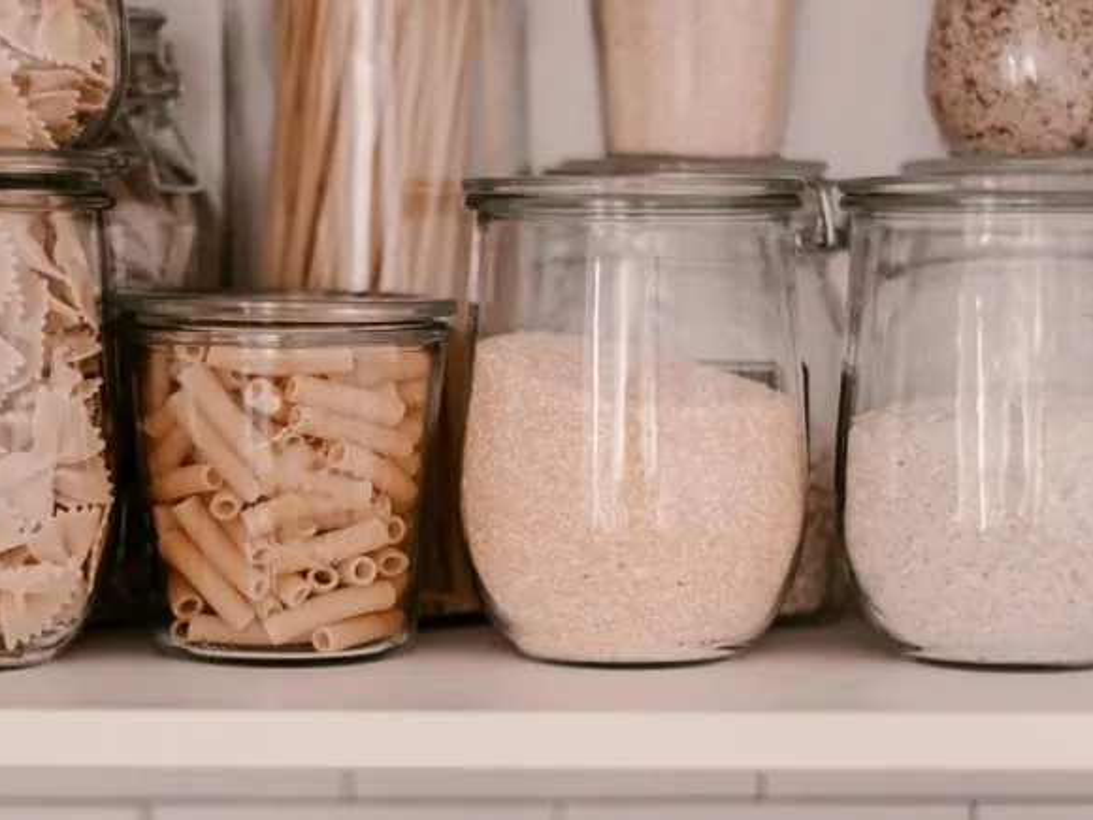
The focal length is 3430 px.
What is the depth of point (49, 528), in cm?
101.9
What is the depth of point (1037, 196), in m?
1.040
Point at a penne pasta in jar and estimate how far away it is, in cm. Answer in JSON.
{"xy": [285, 466], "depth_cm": 102.6}
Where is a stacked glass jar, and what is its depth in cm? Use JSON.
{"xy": [1020, 411], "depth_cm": 102.4}
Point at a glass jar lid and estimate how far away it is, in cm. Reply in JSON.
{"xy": [1018, 189], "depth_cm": 104.0}
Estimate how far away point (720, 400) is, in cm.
102.9
